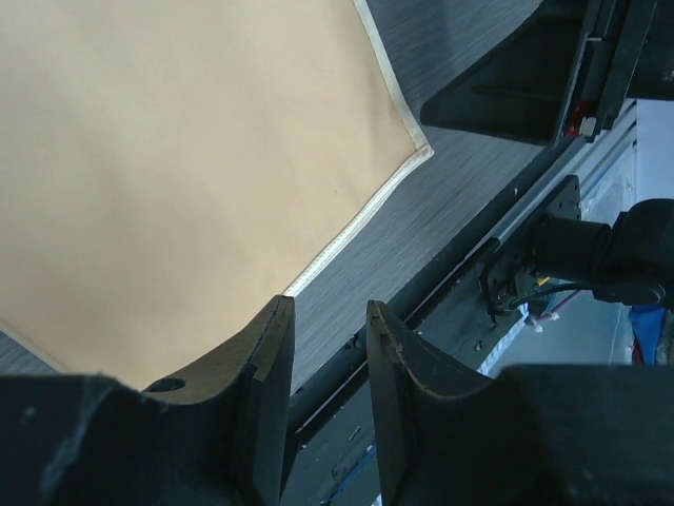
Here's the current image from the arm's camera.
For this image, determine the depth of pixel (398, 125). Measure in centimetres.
28.6 centimetres
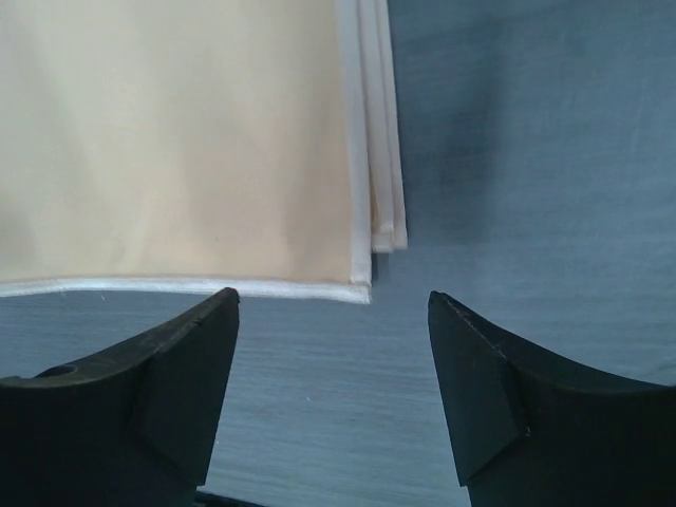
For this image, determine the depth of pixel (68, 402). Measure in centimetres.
5.7 centimetres
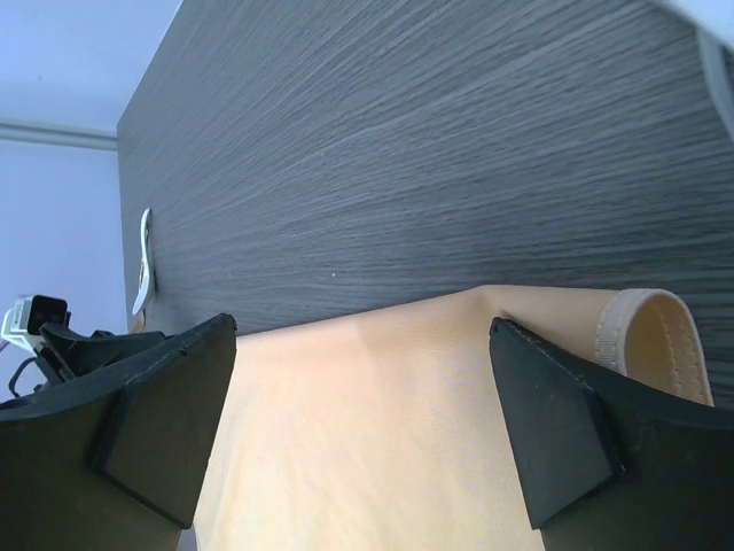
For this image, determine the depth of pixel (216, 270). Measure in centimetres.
38.4 centimetres
